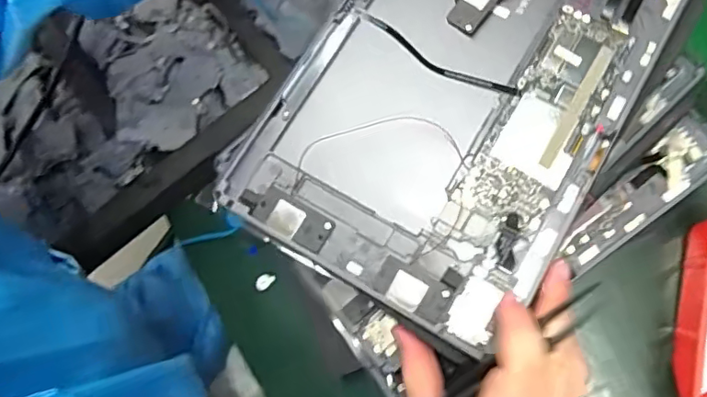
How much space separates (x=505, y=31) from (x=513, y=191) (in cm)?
9.1

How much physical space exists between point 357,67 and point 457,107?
0.203 ft

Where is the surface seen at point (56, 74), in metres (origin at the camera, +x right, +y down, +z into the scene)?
(-0.219, -0.097, 0.472)

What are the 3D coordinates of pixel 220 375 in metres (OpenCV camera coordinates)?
(-0.098, 0.137, 0.478)

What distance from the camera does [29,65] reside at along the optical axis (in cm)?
47.6

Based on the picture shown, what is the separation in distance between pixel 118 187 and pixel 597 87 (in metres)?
0.339

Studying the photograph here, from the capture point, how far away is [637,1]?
273 mm

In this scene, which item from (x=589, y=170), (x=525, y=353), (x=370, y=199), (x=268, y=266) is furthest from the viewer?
(x=268, y=266)

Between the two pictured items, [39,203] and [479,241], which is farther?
[39,203]

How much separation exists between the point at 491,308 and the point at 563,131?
9.7cm

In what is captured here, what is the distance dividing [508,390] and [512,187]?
0.324 feet

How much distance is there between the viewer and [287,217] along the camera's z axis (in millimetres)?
297

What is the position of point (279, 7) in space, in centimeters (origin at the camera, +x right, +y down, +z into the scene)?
(-5.2, -14.4, 42.8)

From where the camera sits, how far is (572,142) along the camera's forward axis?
26.8 centimetres

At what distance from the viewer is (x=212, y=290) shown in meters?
0.430

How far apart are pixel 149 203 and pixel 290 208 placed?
16.9cm

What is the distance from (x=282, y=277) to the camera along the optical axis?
42.5 centimetres

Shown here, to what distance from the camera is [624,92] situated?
0.880 feet

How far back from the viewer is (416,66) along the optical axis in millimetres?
298

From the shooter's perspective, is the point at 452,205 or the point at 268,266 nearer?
the point at 452,205

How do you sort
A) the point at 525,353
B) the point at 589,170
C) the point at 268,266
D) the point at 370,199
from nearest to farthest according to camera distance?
1. the point at 525,353
2. the point at 589,170
3. the point at 370,199
4. the point at 268,266

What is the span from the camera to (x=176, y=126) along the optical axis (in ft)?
1.417

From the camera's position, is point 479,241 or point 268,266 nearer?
point 479,241
